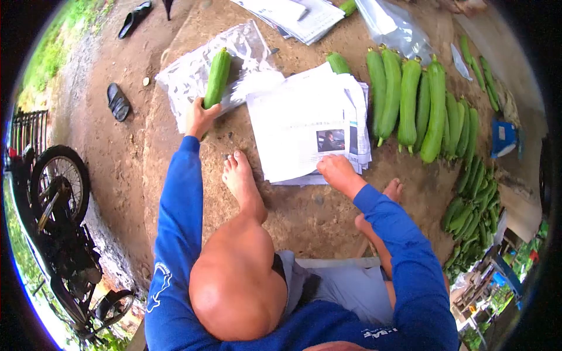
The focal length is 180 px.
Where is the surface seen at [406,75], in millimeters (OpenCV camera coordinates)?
(361, -297, 360)

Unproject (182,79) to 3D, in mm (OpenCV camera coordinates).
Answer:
(-337, -341, 479)

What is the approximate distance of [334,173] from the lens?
0.449m

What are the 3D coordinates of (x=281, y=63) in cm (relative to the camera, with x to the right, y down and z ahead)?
(0.2, -35.1, 46.8)

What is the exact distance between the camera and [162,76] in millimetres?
469

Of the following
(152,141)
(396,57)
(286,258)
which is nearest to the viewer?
(286,258)

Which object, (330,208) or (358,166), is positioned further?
(330,208)

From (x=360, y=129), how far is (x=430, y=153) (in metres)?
0.248

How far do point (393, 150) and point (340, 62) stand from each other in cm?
37.2

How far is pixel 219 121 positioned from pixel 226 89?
106 mm

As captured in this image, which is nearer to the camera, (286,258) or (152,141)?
(286,258)

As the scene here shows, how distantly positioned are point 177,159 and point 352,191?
41.9 cm

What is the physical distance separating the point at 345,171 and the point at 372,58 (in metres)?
0.386

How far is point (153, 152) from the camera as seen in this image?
0.569 metres

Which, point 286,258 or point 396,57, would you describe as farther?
point 396,57

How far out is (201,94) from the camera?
1.636ft

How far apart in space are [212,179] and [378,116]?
585 millimetres

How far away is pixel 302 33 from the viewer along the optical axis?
41.3 cm

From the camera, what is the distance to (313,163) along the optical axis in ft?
1.857

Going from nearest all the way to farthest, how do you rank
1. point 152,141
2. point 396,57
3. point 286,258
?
point 286,258 < point 396,57 < point 152,141

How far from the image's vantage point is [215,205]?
63.6 centimetres

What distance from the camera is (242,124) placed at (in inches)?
21.15

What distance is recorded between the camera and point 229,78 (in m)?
0.483
